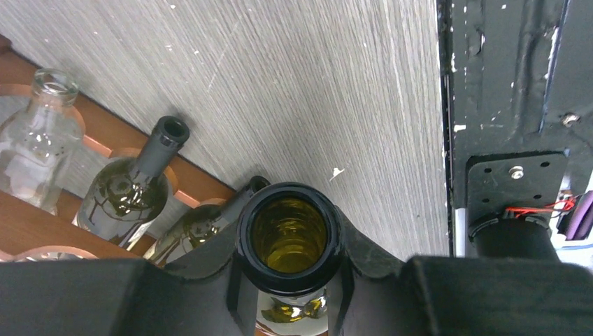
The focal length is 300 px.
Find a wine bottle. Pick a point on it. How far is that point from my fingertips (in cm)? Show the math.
Where the fingertips would meet: at (291, 206), depth: about 14.9 cm
Wine bottle: at (124, 201), depth: about 30.3 cm
Ahead = object depth - fingertip depth = 30.3 - 14.9 = 15.4 cm
Right of the fingertips: about -17.0 cm
Down from the fingertips: about 1.4 cm
Total distance = sqrt(ahead^2 + right^2 + down^2) = sqrt(15.4^2 + (-17.0)^2 + 1.4^2) = 23.0 cm
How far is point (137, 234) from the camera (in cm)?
33.6
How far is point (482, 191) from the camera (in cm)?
28.4
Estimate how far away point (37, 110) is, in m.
0.257
